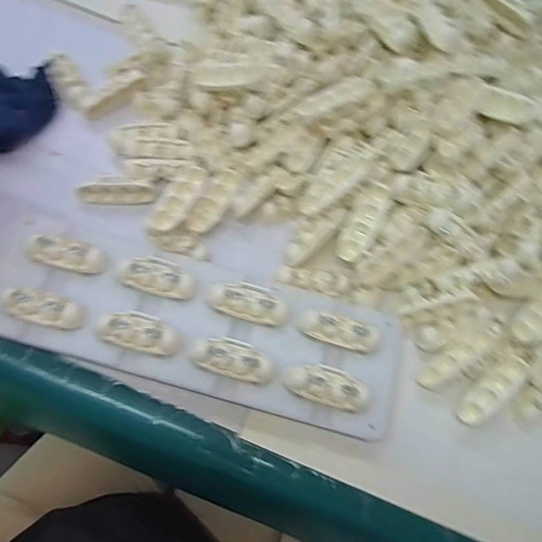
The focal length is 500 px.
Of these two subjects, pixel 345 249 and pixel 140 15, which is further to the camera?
pixel 140 15

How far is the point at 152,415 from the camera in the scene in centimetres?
36.7

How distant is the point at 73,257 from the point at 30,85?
178 mm

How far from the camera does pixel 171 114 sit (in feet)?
1.479

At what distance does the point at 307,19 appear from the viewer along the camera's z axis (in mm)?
448

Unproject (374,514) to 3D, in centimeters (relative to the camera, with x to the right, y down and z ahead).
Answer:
(7.5, 17.9, 36.2)

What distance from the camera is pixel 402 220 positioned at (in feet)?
1.361

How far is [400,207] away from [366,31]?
16.3 cm

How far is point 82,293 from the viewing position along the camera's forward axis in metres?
0.372

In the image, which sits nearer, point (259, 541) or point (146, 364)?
point (146, 364)

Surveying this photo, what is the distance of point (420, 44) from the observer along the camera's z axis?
0.474 metres

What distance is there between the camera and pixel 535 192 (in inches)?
17.21

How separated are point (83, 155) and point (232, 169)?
0.134 metres

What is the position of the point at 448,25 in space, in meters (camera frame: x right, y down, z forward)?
(0.147, -0.204, 0.443)

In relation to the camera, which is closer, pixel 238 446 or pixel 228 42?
pixel 238 446

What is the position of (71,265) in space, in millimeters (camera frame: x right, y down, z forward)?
(-155, -4, 378)

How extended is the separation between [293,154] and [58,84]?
22.6 cm

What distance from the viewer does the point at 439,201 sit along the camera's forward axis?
1.359 ft

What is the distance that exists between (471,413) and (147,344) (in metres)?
0.248

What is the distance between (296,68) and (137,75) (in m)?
0.141

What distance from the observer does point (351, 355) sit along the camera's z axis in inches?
15.21

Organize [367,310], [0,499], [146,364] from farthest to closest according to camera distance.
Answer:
[0,499], [367,310], [146,364]

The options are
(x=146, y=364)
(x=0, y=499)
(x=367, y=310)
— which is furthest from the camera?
(x=0, y=499)
